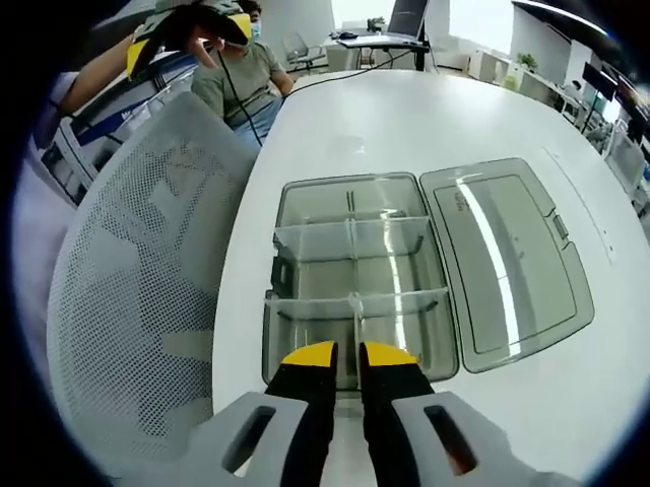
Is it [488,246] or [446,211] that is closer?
[488,246]

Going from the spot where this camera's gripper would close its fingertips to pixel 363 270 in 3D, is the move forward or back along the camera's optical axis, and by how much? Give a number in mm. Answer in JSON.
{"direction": "forward", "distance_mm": 54}

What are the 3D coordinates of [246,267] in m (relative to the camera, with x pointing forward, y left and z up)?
(0.196, 0.094, -0.020)

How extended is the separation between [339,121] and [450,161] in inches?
7.75

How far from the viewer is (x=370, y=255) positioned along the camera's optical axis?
0.187 meters

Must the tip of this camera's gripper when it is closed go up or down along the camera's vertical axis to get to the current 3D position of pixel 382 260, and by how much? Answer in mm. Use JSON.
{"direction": "up", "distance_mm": 44}

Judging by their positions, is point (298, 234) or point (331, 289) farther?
point (331, 289)

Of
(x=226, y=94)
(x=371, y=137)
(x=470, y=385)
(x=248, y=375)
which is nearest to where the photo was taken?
(x=470, y=385)

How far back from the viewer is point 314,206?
0.663ft

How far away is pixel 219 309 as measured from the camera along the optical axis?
0.174 meters

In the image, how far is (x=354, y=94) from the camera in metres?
0.390

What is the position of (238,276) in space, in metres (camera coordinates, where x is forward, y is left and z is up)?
(0.192, 0.102, -0.029)

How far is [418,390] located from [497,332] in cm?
7.8

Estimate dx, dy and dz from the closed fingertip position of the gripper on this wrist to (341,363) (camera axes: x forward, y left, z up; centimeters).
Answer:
(1.6, 1.1, -3.3)

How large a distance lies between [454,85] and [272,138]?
558 millimetres

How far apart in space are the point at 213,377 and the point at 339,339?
0.124m

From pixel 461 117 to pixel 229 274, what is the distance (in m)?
0.472

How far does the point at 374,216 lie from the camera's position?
208mm

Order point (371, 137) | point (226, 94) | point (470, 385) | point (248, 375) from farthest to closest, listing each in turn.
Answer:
point (226, 94), point (371, 137), point (248, 375), point (470, 385)

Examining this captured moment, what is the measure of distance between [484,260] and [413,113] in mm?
328

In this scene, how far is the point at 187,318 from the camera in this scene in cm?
16.6

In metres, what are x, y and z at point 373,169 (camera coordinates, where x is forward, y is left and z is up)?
(0.247, -0.039, 0.094)

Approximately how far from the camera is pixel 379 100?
0.361m

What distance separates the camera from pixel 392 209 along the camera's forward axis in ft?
0.674

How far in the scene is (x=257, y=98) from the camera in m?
0.780

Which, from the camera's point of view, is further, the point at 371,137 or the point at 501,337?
the point at 371,137

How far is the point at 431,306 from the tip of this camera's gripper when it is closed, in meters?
0.056
